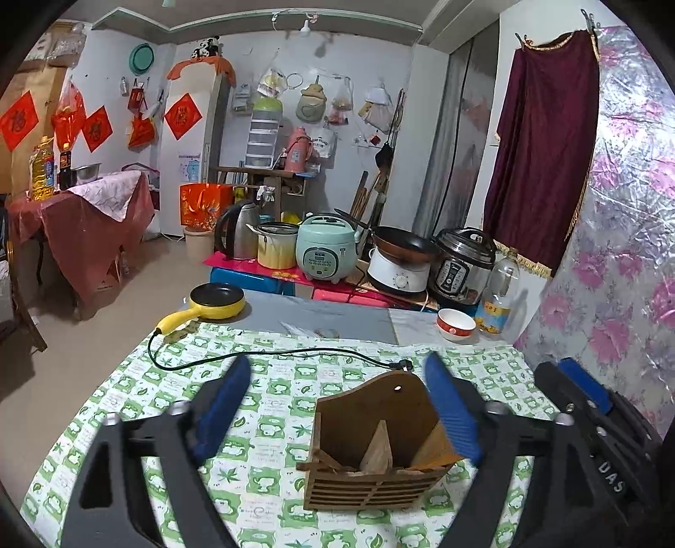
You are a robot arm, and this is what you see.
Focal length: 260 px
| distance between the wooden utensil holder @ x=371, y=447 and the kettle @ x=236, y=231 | 88.1 centimeters |
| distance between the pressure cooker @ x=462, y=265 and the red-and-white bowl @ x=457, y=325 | 26.8 centimeters |
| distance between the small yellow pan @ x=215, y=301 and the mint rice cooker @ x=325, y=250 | 37.3 centimeters |
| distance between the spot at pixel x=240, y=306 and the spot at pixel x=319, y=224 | 40.4 centimeters |
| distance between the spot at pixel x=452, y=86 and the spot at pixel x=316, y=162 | 145.2 centimeters |
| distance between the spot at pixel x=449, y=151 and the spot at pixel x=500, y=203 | 135.1 centimeters |
